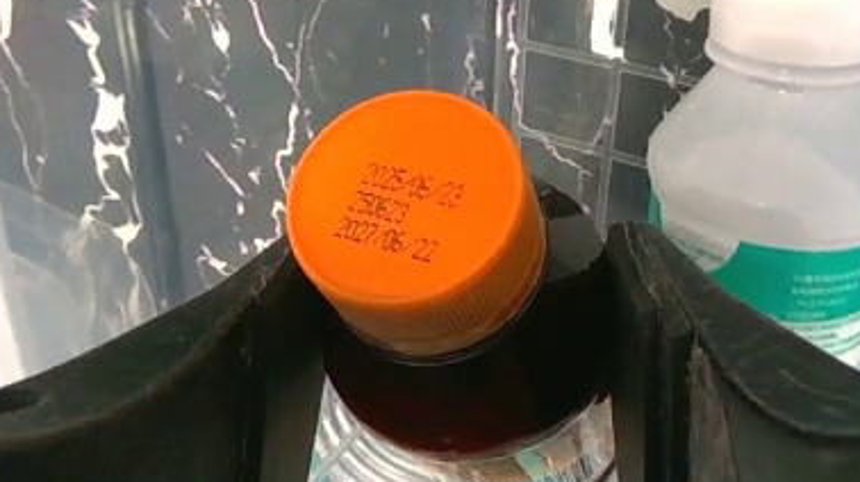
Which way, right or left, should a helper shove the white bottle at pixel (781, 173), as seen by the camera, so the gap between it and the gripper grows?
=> Right.
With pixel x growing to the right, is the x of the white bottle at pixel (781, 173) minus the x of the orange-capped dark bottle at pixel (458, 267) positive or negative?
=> Positive.
